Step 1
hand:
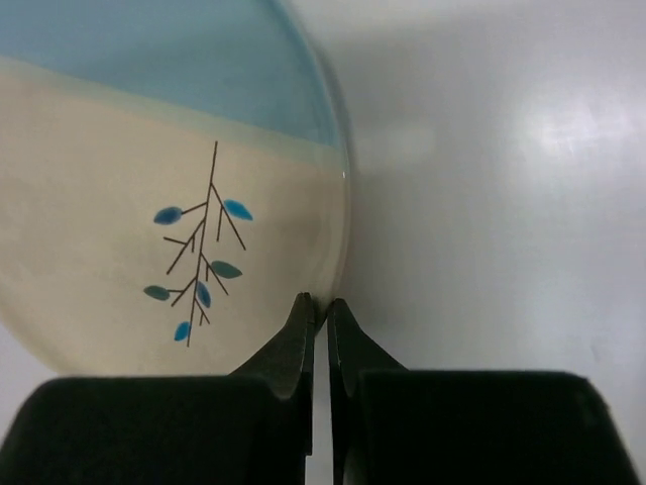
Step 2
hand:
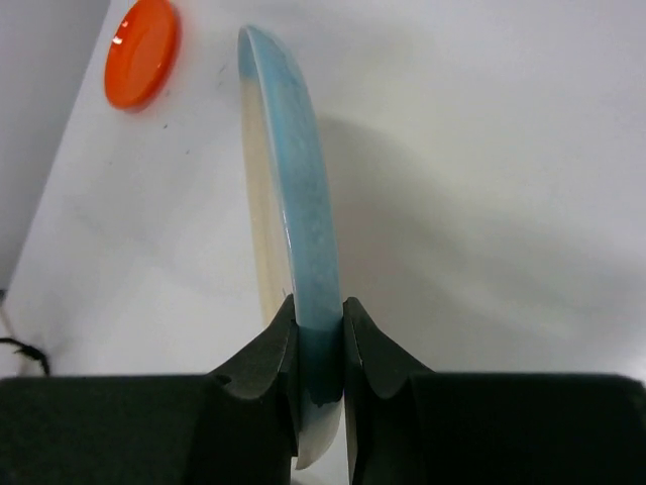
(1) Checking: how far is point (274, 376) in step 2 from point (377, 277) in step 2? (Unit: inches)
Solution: about 7.9 inches
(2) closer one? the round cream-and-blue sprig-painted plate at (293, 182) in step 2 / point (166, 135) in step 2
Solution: the round cream-and-blue sprig-painted plate at (293, 182) in step 2
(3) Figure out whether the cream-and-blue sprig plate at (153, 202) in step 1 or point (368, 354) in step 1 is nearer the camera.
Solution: point (368, 354) in step 1
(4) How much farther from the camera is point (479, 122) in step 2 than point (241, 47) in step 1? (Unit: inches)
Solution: 4.7 inches
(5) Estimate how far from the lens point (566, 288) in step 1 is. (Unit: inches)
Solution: about 5.0 inches
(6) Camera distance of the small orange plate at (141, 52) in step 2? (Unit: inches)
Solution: about 19.9 inches
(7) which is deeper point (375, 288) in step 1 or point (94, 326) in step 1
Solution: point (94, 326) in step 1
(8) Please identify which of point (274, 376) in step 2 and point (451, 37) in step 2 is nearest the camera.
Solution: point (274, 376) in step 2
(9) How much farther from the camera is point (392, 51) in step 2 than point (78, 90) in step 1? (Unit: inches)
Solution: 5.8 inches
